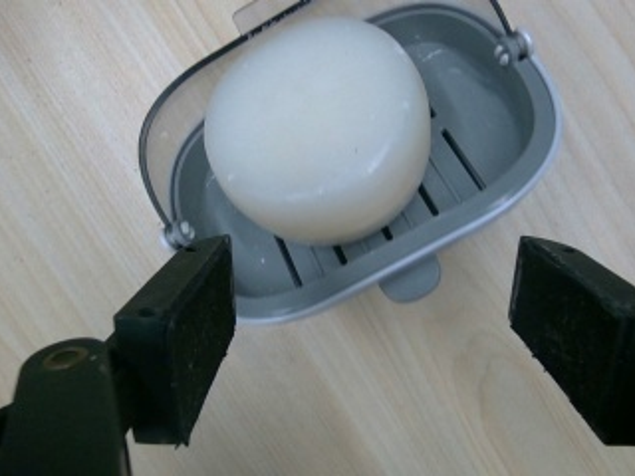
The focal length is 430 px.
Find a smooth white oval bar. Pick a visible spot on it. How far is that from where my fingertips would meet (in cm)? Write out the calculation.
Where the fingertips would meet: at (370, 262), depth ≈ 11.2 cm
Smooth white oval bar: at (318, 129), depth ≈ 9.2 cm
Forward = object depth - fingertip depth = 9.2 - 11.2 = -2.0 cm
Right of the fingertips ≈ -1.3 cm
Down from the fingertips ≈ -3.0 cm
Total distance = sqrt(forward^2 + right^2 + down^2) = sqrt((-2.0)^2 + (-1.3)^2 + (-3.0)^2) = 3.8 cm
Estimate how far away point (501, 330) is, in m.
0.188
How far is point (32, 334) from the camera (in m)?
0.199
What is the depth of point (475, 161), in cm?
13.7
